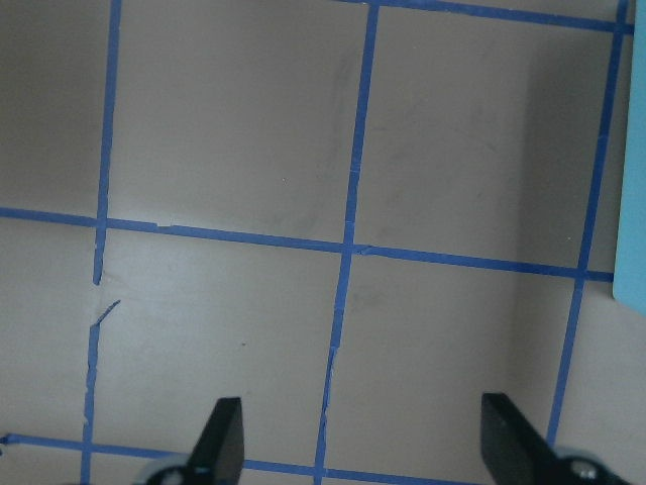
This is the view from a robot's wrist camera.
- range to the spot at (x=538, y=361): 485 mm
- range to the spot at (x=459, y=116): 455 mm
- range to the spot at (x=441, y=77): 451 mm
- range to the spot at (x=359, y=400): 491 mm
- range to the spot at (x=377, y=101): 454 mm
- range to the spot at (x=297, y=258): 472 mm
